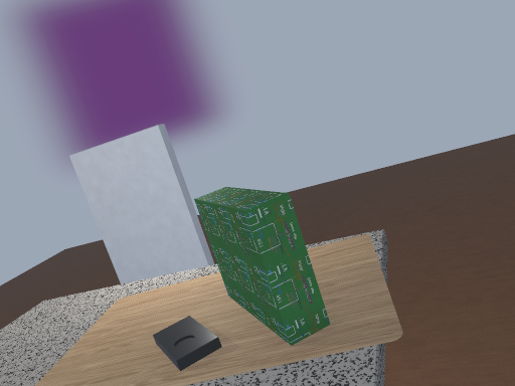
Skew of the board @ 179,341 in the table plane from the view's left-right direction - 61 deg
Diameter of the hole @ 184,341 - 3.1 cm
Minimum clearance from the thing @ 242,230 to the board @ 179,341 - 6.5 cm
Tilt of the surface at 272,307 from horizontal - 90 deg
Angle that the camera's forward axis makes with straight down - 80 deg
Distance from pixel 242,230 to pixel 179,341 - 19.7 cm
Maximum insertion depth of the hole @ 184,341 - 0.4 cm
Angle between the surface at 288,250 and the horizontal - 90 deg
